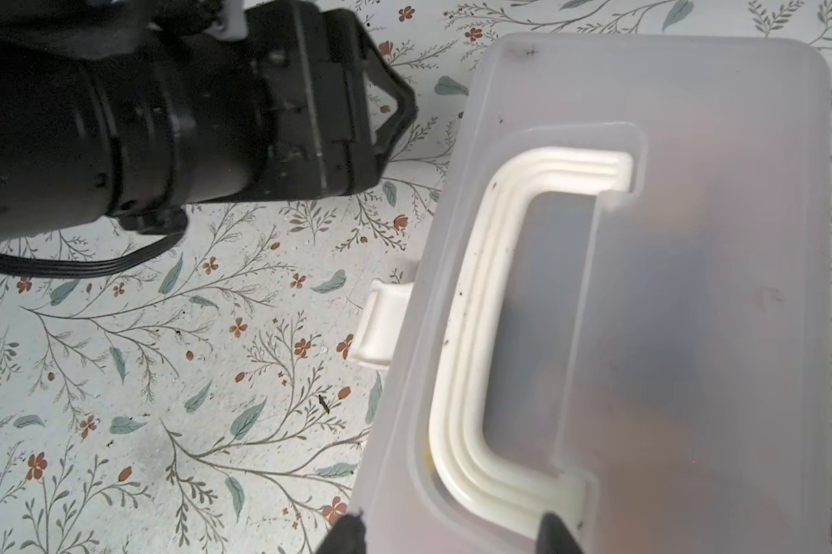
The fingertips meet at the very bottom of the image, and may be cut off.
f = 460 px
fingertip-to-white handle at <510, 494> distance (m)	0.06
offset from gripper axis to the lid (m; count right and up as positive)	[+0.07, +0.05]
